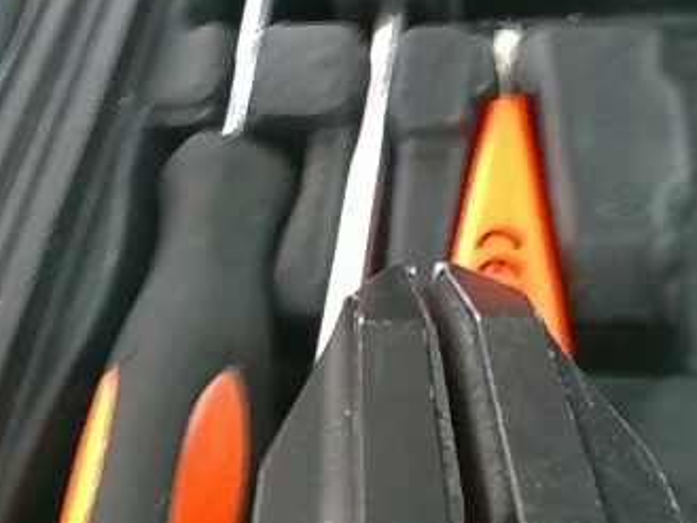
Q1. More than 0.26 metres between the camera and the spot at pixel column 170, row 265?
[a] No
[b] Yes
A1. a

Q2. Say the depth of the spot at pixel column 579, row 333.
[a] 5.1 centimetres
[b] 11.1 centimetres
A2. b

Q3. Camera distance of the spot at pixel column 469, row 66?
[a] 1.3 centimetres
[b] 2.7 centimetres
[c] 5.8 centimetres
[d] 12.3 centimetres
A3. d

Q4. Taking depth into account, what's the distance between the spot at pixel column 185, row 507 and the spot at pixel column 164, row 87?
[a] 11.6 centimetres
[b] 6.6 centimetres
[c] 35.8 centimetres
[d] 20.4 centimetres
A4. b

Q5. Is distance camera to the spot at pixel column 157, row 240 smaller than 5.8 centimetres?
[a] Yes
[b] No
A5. b

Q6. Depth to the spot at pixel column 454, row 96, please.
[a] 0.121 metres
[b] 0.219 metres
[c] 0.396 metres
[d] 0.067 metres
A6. a

